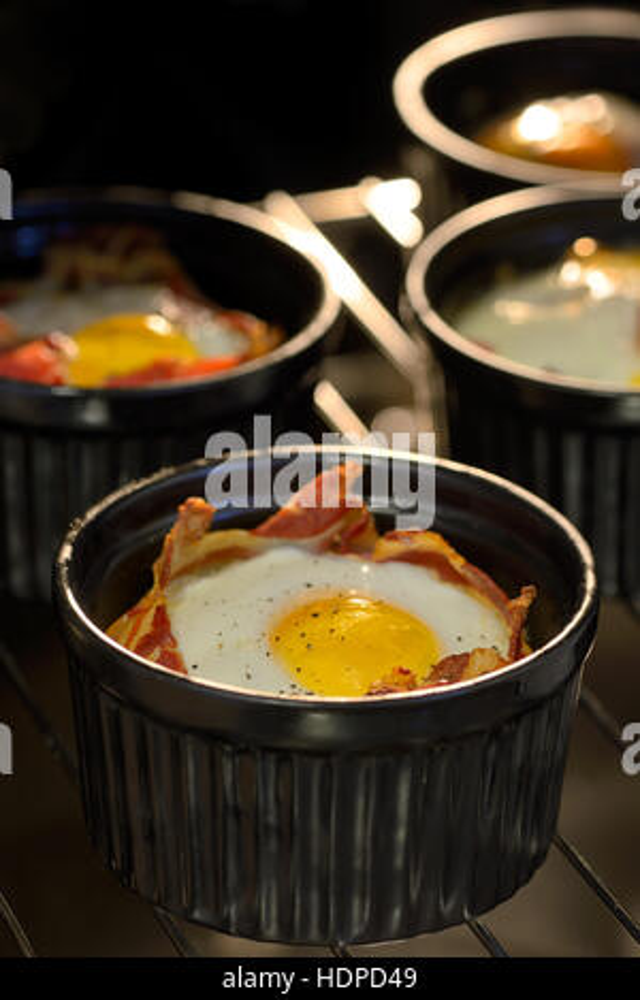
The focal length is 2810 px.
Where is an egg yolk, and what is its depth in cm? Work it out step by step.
Pixel: (350, 644)
Edge pixels: (269, 644), (436, 642)
Size in the image = √((436 - 269)² + (644 - 642)²) = 167 px
Real size ≈ 2.9 cm
Distance = focal length × real size / size in the image = 2810 × 2.9 / 167 = 48.8 cm
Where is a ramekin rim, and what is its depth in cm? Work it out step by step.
Pixel: (327, 702)
Edge pixels: (58, 583), (596, 591)
Size in the image = √((596 - 58)² + (591 - 583)²) = 538 px
Real size ≈ 9.3 cm
Distance = focal length × real size / size in the image = 2810 × 9.3 / 538 = 48.6 cm
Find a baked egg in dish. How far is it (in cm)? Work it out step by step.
Pixel: (321, 604)
Edge pixels: (120, 617), (525, 617)
Size in the image = 525 - 120 = 405 px
Real size ≈ 7.4 cm
Distance = focal length × real size / size in the image = 2810 × 7.4 / 405 = 51.3 cm
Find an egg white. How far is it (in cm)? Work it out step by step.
Pixel: (291, 581)
Edge pixels: (171, 619), (496, 610)
Size in the image = √((496 - 171)² + (619 - 610)²) = 325 px
Real size ≈ 5.9 cm
Distance = focal length × real size / size in the image = 2810 × 5.9 / 325 = 51.0 cm
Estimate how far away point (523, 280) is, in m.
0.65
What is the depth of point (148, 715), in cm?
47.1
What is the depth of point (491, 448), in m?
0.59
